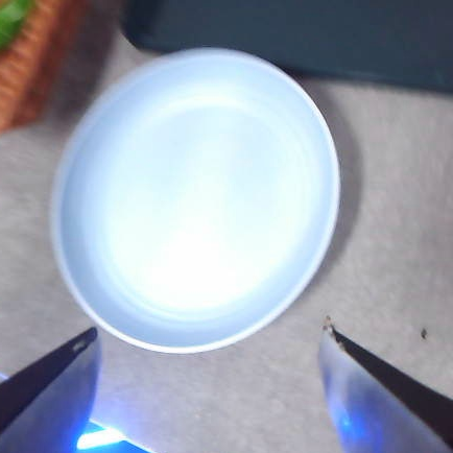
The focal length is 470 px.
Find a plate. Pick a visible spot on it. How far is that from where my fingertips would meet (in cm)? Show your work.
Where the fingertips would meet: at (210, 339), depth ≈ 13.4 cm
Plate: at (194, 197), depth ≈ 33.1 cm
Forward = object depth - fingertip depth = 33.1 - 13.4 = 19.7 cm
Right of the fingertips ≈ -1.1 cm
Down from the fingertips ≈ -6.2 cm
Straight-line distance = √(forward² + right² + down²) = √(19.7² + (-1.1)² + (-6.2)²) = 20.7 cm
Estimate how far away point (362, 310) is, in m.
0.280
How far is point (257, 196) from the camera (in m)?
0.315
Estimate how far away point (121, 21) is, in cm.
37.3
